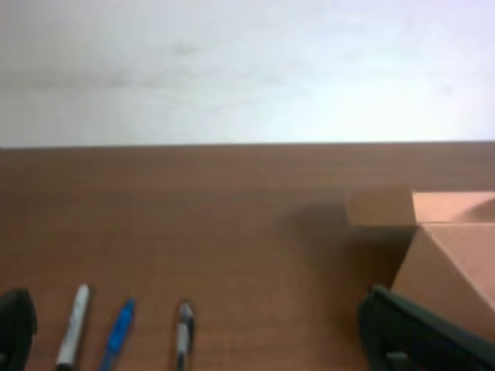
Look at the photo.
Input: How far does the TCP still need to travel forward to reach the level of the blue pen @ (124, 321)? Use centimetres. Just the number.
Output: 15.2
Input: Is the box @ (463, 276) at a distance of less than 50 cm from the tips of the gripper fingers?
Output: yes
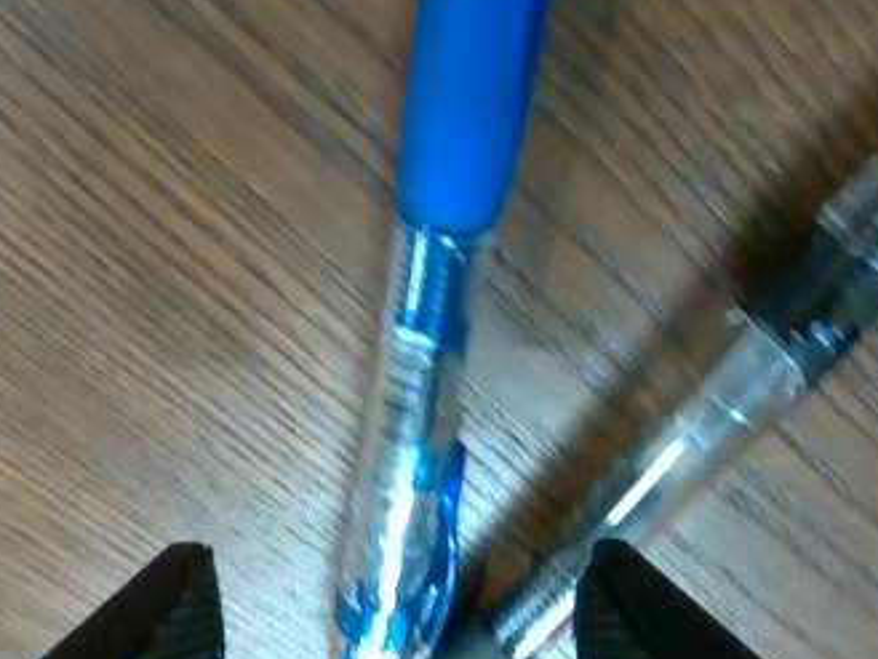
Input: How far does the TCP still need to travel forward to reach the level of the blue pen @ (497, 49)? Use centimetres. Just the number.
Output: 0.9
